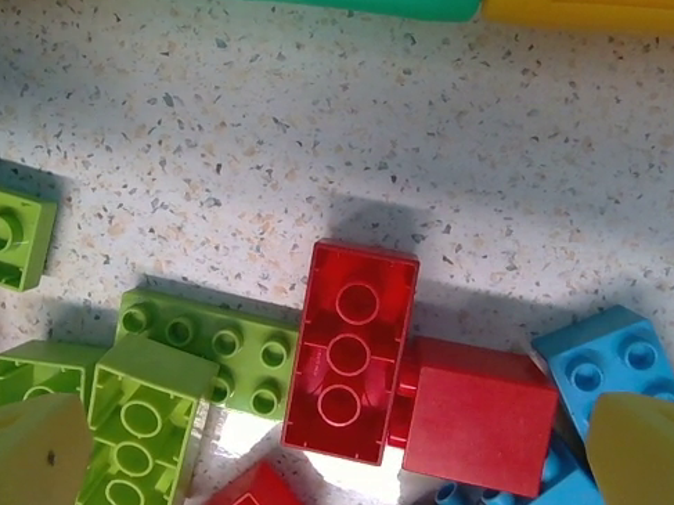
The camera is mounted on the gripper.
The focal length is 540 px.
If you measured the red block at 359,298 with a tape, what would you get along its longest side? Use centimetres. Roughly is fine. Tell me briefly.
Estimated 6 cm.

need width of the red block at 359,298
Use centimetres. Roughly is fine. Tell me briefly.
Probably around 3 cm.

